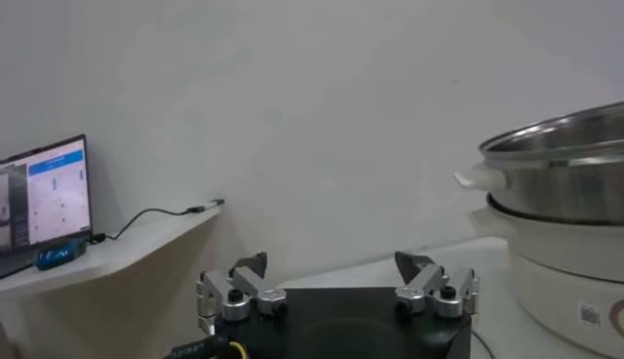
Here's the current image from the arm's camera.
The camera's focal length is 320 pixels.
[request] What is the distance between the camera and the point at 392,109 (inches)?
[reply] About 25.8 in.
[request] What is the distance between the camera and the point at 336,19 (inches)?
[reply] About 25.4 in.
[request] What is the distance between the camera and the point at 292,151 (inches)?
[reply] About 27.6 in.
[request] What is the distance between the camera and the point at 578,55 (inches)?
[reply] About 23.2 in.
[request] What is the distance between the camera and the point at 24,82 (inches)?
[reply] About 30.5 in.
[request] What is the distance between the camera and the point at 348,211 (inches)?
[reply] About 27.7 in.
